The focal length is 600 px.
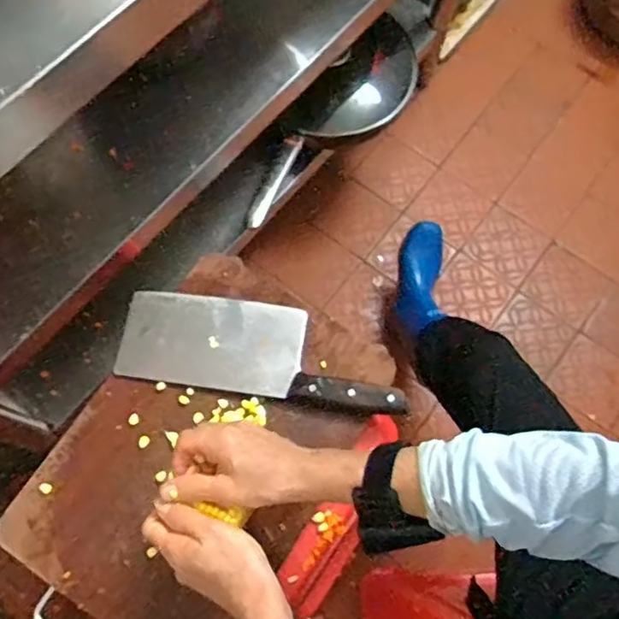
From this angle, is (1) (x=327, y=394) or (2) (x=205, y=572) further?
(1) (x=327, y=394)

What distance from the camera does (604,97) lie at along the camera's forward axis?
140.5 centimetres

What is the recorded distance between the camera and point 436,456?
0.444 m

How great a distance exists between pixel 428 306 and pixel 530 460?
69.1cm

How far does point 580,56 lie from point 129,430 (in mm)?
1469

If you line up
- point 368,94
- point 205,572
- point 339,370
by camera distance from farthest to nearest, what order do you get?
point 368,94
point 339,370
point 205,572

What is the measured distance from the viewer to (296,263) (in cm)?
123.8

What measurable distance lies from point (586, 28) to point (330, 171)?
80.2 centimetres

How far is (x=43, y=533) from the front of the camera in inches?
23.40

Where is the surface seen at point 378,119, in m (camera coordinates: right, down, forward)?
(0.135, -0.373, 1.183)

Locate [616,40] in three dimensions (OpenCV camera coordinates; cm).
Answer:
(75.2, -66.0, 148.0)

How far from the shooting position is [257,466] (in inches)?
18.78

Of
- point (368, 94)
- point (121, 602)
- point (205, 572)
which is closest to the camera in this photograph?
point (205, 572)

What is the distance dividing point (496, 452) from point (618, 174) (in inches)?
46.55

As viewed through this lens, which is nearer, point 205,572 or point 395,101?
point 205,572

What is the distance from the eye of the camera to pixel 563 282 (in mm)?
1269

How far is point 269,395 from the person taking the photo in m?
0.643

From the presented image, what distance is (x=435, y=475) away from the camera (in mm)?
434

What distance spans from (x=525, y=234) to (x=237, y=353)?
0.902 m

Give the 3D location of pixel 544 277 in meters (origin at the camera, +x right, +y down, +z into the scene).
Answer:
(0.498, -0.068, 1.279)

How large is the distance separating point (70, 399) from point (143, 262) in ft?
0.841

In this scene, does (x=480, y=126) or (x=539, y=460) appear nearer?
(x=539, y=460)

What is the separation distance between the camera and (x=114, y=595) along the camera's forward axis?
1.897 ft
